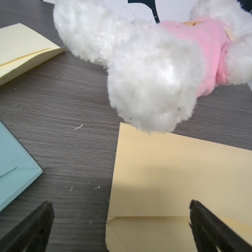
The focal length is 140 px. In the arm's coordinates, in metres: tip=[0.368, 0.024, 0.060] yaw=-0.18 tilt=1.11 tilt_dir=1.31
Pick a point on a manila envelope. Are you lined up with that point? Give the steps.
Manila envelope: at (191, 174)
Spot straight below the gripper: (117, 216)
Gap right in the picture ≈ 0.084 m
Gap up in the picture ≈ 0.041 m
Picture right, in the arm's axes = (cos(yaw), sin(yaw)) = (cos(-0.18), sin(-0.18)) = (0.984, -0.179)
Picture up, in the arm's axes = (-sin(yaw), cos(yaw)) = (0.179, 0.984)
Move = gap right × picture right + gap up × picture up = 0.084 × (0.984, -0.179) + 0.041 × (0.179, 0.984) = (0.090, 0.025) m
Goal = tip + move = (0.368, 0.024) + (0.090, 0.025) = (0.458, 0.049) m
Length of the move = √(0.090² + 0.025²) = 0.093 m
Lined up (within 0.02 m)? 0.093 ≥ 0.02, so no
